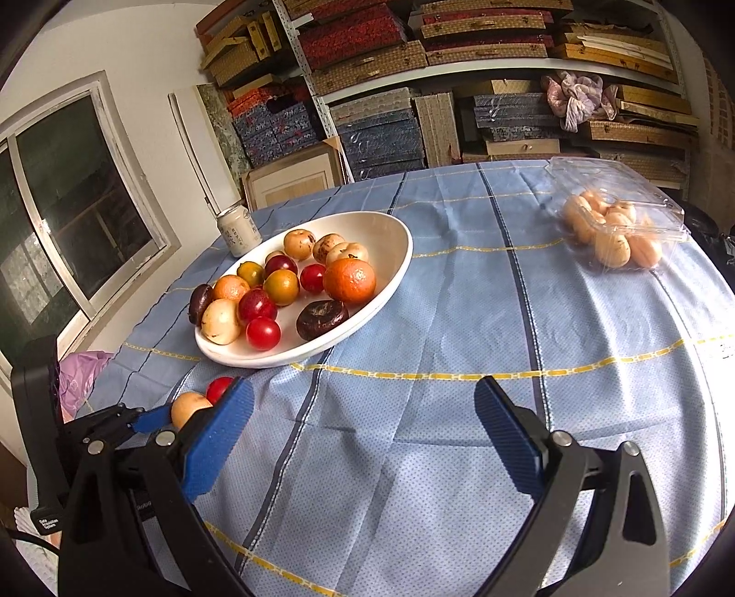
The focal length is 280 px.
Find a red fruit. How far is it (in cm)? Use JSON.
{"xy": [256, 303], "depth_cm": 25.4}
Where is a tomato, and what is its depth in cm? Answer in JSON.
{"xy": [264, 332], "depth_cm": 23.4}
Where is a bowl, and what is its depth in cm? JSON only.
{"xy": [386, 239], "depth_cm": 31.5}
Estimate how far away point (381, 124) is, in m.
1.13
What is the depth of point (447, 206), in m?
0.39
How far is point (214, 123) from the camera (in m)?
1.24
